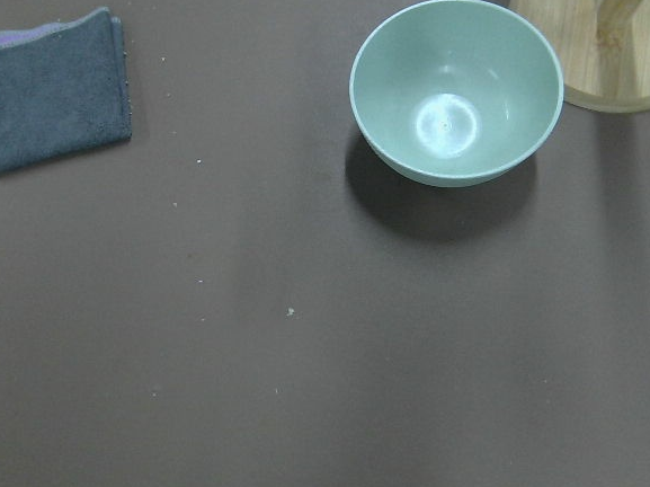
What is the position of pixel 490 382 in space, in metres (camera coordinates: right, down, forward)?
(0.105, 0.088, 0.331)

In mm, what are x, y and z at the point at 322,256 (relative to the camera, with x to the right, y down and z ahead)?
(-2, 9, 367)

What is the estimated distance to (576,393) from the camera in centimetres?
32.3

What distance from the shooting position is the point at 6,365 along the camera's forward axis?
37.2 cm

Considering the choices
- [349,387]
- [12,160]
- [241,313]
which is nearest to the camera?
[349,387]

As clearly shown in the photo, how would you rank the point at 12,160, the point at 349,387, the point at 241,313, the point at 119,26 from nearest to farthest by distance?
the point at 349,387 → the point at 241,313 → the point at 12,160 → the point at 119,26

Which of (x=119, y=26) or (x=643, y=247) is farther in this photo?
(x=119, y=26)

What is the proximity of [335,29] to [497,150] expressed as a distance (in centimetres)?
16.8

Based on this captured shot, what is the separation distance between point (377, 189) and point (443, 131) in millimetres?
63

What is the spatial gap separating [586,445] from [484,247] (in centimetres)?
13.6

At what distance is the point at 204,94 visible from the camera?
0.416 meters

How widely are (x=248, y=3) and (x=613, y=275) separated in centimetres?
35.1

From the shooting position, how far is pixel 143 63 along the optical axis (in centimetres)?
43.1

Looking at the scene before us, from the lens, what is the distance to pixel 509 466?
0.316 meters

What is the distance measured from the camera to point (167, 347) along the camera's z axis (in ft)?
1.188

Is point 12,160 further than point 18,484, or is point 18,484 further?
point 12,160

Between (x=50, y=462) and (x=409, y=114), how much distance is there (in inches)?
13.54

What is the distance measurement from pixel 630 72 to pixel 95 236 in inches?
16.09

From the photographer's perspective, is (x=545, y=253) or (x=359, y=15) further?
(x=359, y=15)

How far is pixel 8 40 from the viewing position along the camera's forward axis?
0.441 m

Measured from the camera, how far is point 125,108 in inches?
16.22

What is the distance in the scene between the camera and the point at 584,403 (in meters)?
0.321

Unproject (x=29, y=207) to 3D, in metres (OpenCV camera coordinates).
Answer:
(-0.229, -0.028, 0.406)
